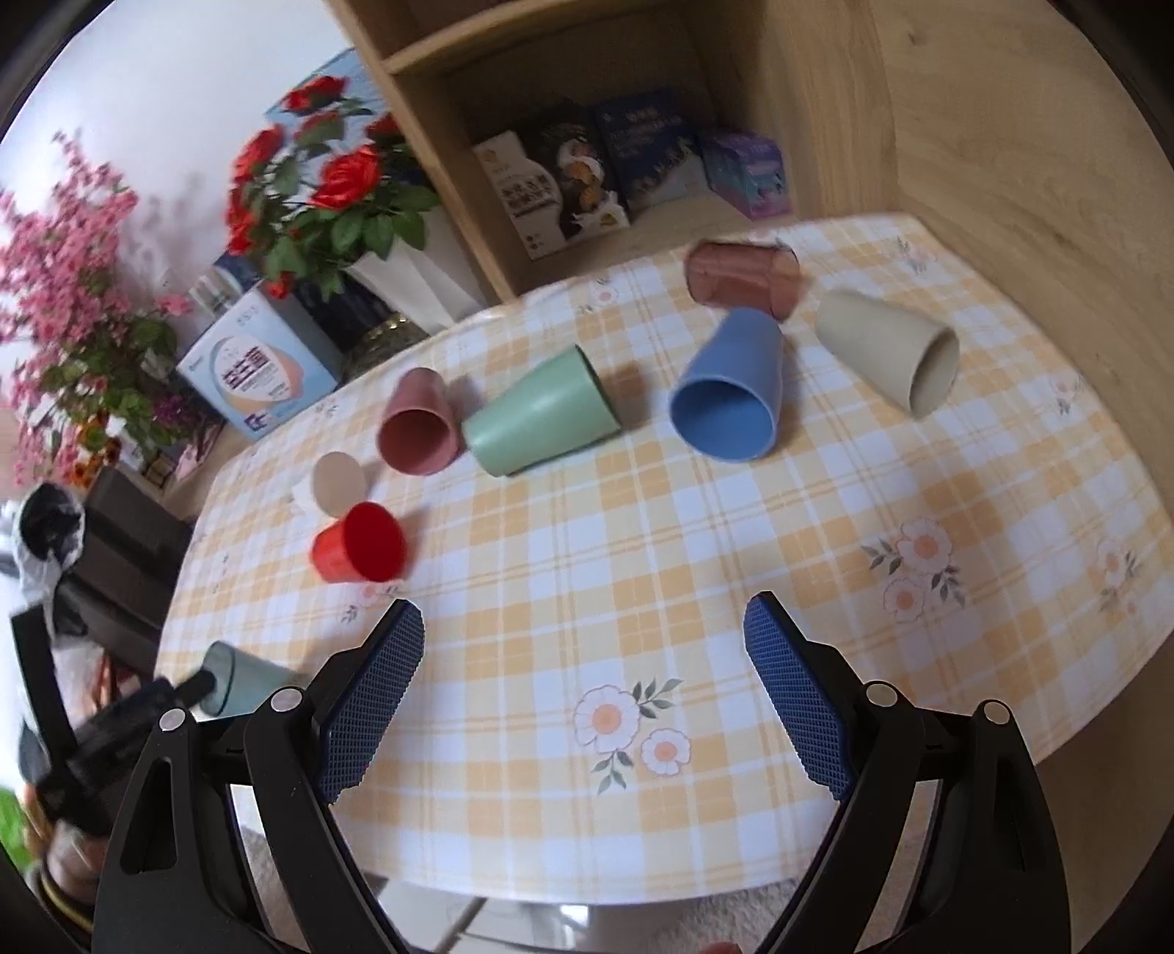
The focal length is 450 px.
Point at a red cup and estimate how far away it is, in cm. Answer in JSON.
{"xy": [360, 548], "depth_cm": 31.7}
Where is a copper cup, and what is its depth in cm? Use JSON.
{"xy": [727, 276], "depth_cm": 35.2}
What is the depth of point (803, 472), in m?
0.272
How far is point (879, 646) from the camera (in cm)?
19.4
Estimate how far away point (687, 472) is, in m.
0.306
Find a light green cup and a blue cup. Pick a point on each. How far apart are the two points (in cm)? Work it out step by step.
Light green cup: at (556, 412), depth ≈ 31.2 cm
Blue cup: at (727, 398), depth ≈ 30.6 cm
Difference across the image ≈ 12.1 cm
Depth difference = 31.2 - 30.6 = 0.6 cm
Straight-line distance = √(difference across the image² + depth difference²) = √(12.1² + 0.6²) = 12.1 cm
